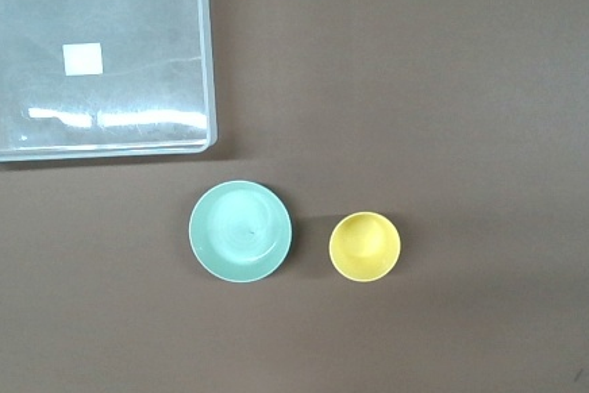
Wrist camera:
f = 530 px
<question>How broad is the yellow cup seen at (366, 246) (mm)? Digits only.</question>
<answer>81</answer>
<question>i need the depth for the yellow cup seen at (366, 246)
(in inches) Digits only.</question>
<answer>24.9</answer>
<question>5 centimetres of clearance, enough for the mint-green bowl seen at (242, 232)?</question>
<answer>No.</answer>
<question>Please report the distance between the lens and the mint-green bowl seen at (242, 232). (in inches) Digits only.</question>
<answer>25.6</answer>
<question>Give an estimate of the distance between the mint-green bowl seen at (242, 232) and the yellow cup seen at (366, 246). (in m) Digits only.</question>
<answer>0.154</answer>
